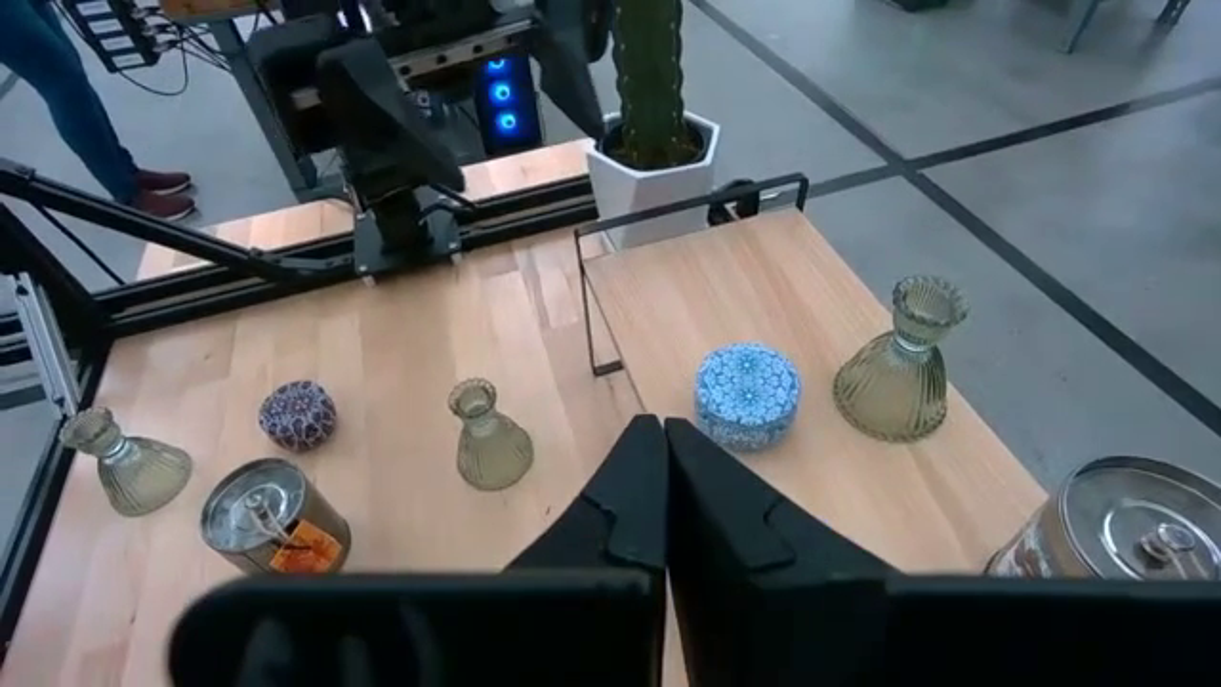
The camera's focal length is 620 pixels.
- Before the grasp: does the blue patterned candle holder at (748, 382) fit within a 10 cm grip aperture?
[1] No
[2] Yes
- 2
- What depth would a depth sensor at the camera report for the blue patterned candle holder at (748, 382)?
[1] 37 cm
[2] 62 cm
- 1
